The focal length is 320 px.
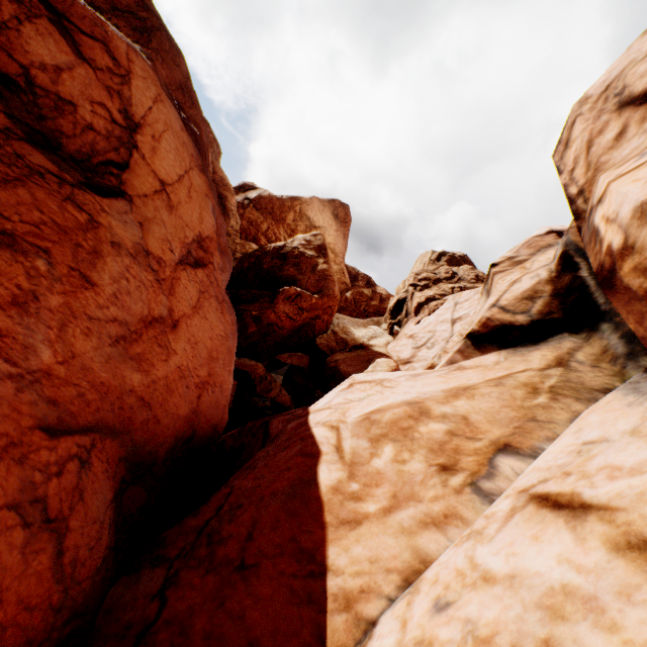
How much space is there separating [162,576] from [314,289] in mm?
24420

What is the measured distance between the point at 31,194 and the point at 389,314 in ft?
107

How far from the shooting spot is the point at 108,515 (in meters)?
6.09

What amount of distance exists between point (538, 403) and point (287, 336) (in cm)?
2556

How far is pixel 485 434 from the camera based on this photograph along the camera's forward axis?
230 inches

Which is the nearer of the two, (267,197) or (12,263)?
(12,263)

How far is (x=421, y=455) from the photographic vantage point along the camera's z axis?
19.1 feet

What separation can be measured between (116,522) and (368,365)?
2143 centimetres

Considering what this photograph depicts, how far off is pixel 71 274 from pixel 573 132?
1140 centimetres

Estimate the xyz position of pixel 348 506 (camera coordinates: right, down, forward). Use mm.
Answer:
(411, 3042, 5363)

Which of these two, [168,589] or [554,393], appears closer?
[168,589]

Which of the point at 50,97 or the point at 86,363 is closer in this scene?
the point at 86,363

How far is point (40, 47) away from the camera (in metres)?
7.60

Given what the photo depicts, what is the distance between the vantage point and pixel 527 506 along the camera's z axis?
346cm

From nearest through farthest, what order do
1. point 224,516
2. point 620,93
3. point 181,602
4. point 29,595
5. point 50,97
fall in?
point 29,595 → point 181,602 → point 224,516 → point 620,93 → point 50,97

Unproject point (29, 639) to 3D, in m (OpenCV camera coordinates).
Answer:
(-3.68, 3.96, 4.05)

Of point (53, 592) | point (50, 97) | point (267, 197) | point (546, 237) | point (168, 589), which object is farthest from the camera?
point (267, 197)

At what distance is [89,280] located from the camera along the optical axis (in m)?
6.38

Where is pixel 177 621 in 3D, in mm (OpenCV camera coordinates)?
(-2150, 4382, 4762)

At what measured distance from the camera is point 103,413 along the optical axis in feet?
19.7

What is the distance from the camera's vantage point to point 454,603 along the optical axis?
3.07 m

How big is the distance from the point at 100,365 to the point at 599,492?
24.8ft

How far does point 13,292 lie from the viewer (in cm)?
493
